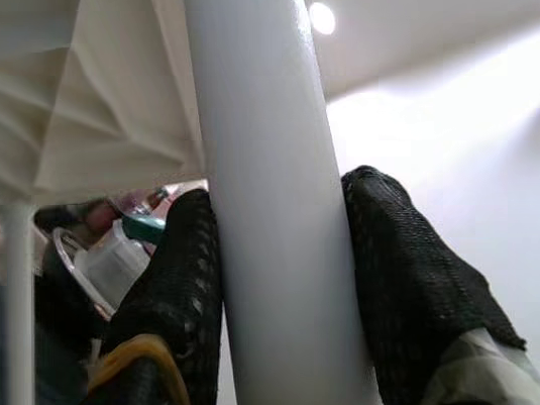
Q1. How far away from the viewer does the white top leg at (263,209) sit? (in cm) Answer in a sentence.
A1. The camera is 8.0 cm from the white top leg at (263,209).

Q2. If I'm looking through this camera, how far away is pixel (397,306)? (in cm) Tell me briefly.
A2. Looks like 6.3 cm.

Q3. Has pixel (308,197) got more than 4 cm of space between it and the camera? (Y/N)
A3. Y.

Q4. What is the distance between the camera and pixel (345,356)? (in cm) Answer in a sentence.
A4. The camera is 7.5 cm from pixel (345,356).

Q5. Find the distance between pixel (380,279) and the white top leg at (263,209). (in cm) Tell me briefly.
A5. About 2.5 cm.

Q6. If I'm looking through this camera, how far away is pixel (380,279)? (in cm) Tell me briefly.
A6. Close to 6.9 cm.

